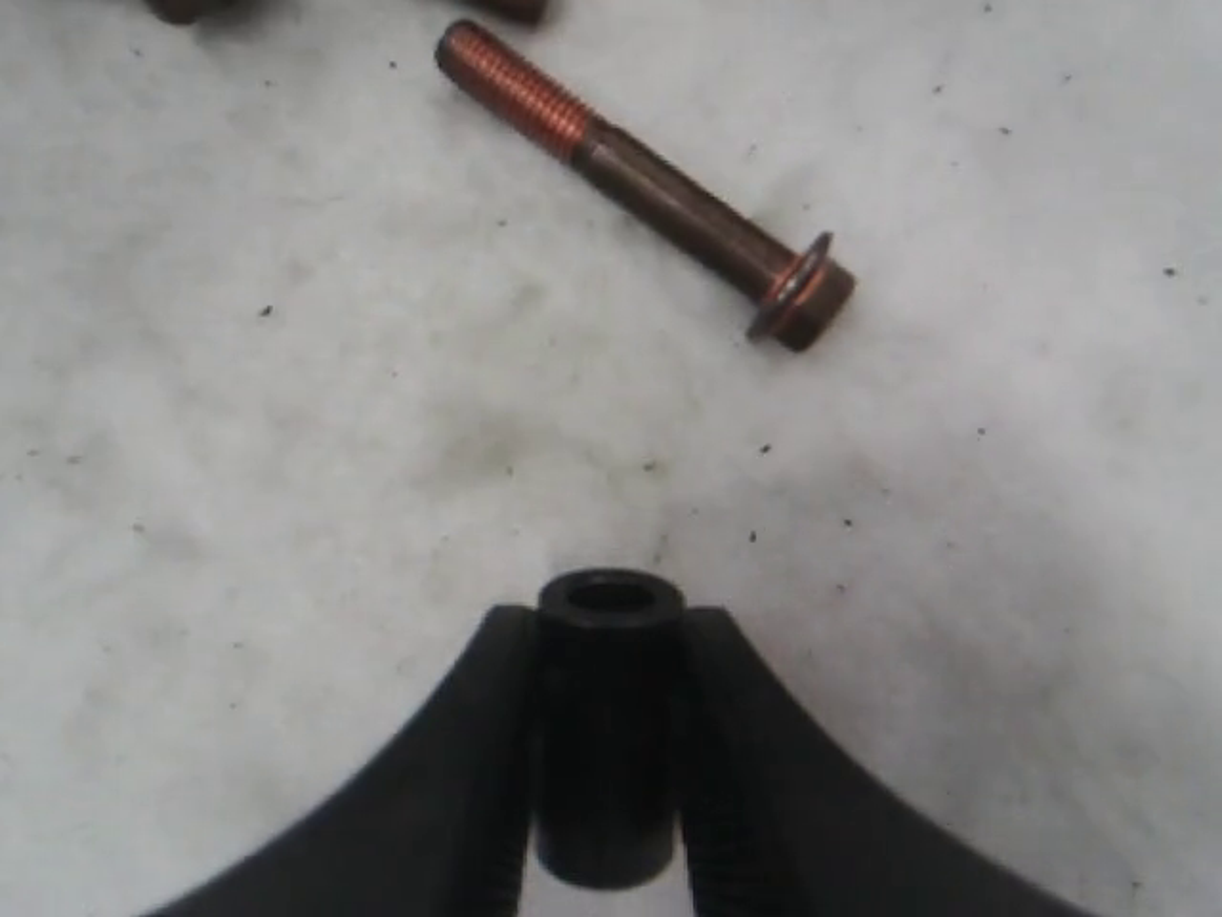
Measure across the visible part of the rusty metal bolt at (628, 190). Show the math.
True size ≈ 7.2 cm
Endpoints: (458, 89), (837, 314)
Apparent size = √((837 - 458)² + (314 - 89)²) = 441 px
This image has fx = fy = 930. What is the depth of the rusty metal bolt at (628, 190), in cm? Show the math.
Distance from the camera = focal length · true size / apparent size = 930 · 7.2 / 441 = 15.2 cm
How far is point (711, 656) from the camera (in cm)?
10.0
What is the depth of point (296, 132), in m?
0.16
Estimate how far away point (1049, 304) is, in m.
0.16
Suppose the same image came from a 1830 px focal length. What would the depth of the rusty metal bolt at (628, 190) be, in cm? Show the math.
Distance from the camera = focal length · true size / apparent size = 1830 · 7.2 / 441 = 29.9 cm
